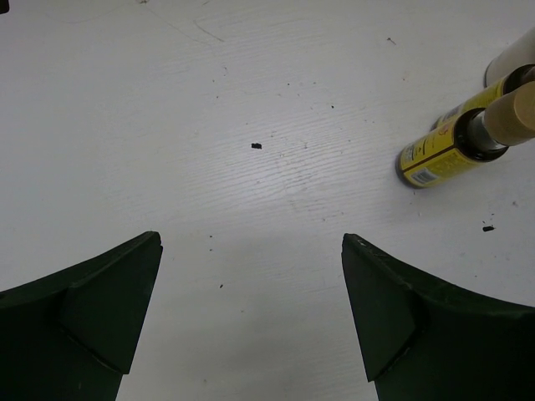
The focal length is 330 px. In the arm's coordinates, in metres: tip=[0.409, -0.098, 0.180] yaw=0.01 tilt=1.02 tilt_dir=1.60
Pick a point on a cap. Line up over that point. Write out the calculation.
Cap: at (510, 116)
Going straight down, the gripper lands at: (261, 244)
Gap right in the image ~ 0.136 m
Gap up in the image ~ 0.065 m
Image right, in the arm's axes = (cos(yaw), sin(yaw)) = (cos(0.01), sin(0.01)) = (1.000, 0.010)
Image up, in the arm's axes = (-sin(yaw), cos(yaw)) = (-0.010, 1.000)
Move = gap right * image right + gap up * image up = 0.136 * (1.000, 0.010) + 0.065 * (-0.010, 1.000) = (0.135, 0.066) m
Goal = tip + move = (0.409, -0.098) + (0.135, 0.066) = (0.544, -0.032) m
Distance to move = sqrt(0.135**2 + 0.066**2) = 0.150 m
Lined up before moving (within 0.02 m)? 0.150 >= 0.02, so no
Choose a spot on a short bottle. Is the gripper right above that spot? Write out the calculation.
Short bottle: at (476, 138)
Going straight down, the gripper lands at: (261, 244)
Gap right in the image ~ 0.140 m
Gap up in the image ~ 0.065 m
Image right, in the arm's axes = (cos(yaw), sin(yaw)) = (cos(0.01), sin(0.01)) = (1.000, 0.010)
Image up, in the arm's axes = (-sin(yaw), cos(yaw)) = (-0.010, 1.000)
Move = gap right * image right + gap up * image up = 0.140 * (1.000, 0.010) + 0.065 * (-0.010, 1.000) = (0.139, 0.066) m
Goal = tip + move = (0.409, -0.098) + (0.139, 0.066) = (0.548, -0.032) m
Distance to move = sqrt(0.139**2 + 0.066**2) = 0.154 m
Lined up (within 0.02 m)? 0.154 >= 0.02, so no
